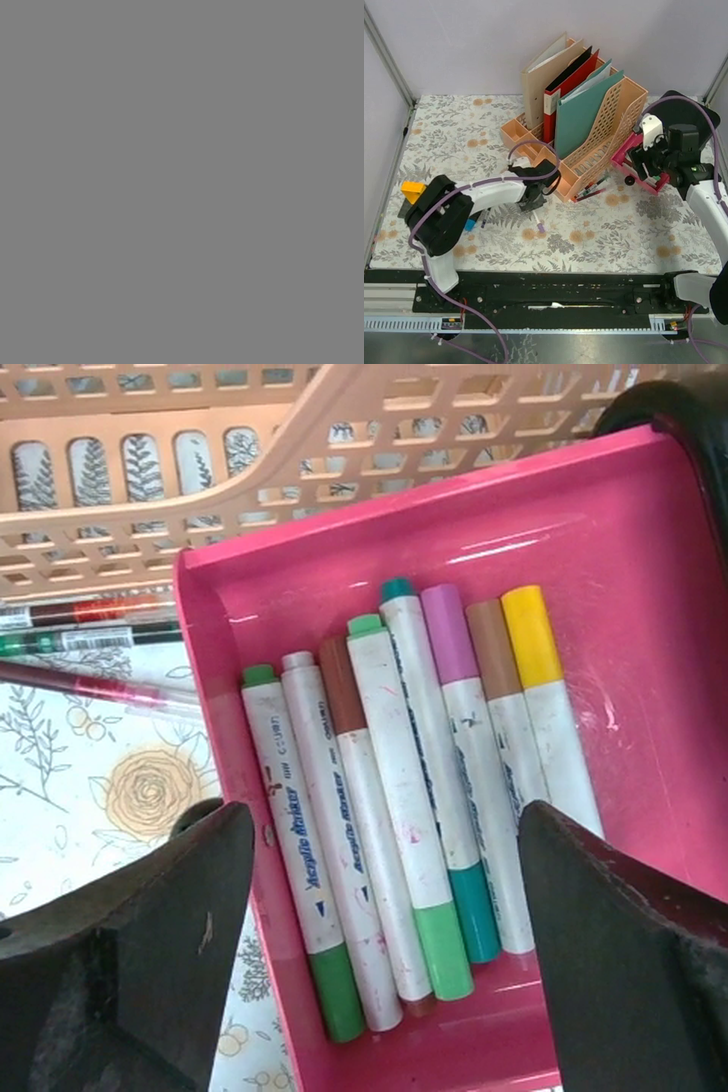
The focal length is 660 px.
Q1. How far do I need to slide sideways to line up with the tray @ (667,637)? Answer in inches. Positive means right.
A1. 3.4

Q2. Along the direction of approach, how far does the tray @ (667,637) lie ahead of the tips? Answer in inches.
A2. 2.9

